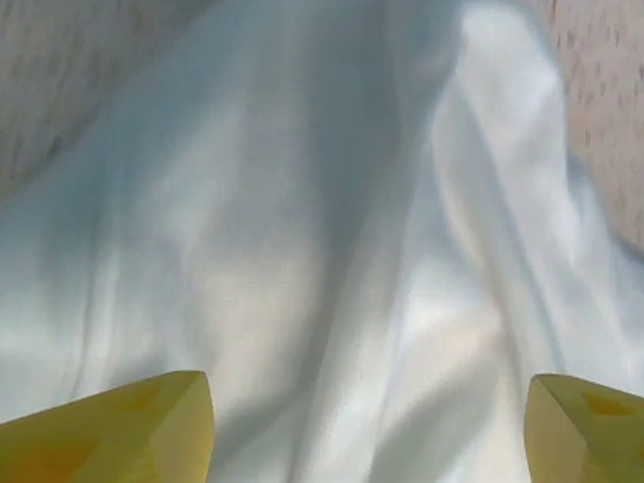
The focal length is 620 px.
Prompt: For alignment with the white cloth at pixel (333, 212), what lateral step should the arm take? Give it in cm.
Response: To line the gripper up with the white cloth at pixel (333, 212), it needs to move 0.9 cm left.

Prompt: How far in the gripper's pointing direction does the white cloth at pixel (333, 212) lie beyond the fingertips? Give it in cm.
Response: Along the gripper's pointing direction, the white cloth at pixel (333, 212) lies ahead of the fingertips by 6.7 cm.

